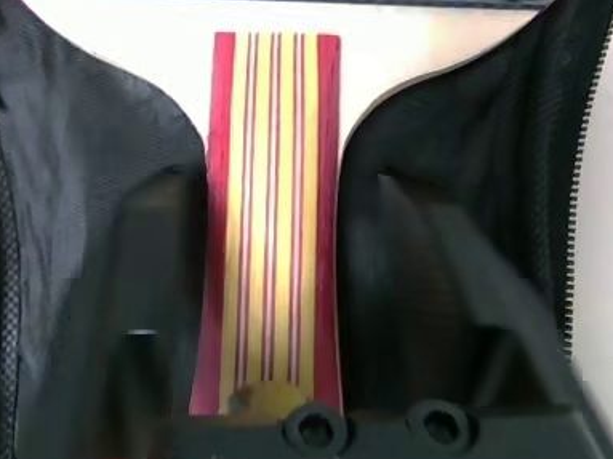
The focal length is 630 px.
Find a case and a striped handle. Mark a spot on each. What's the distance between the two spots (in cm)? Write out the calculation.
Case: pixel (532, 151), depth ≈ 12.8 cm
Striped handle: pixel (276, 199), depth ≈ 11.7 cm
Difference in the image plane ≈ 5.3 cm
Depth difference = 12.8 − 11.7 = 1.1 cm
Total distance = √(difference in the image plane² + depth difference²) = √(5.3² + 1.1²) = 5.4 cm
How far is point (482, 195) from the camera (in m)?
0.13
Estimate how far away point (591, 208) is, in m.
0.14
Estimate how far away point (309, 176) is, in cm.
11.8
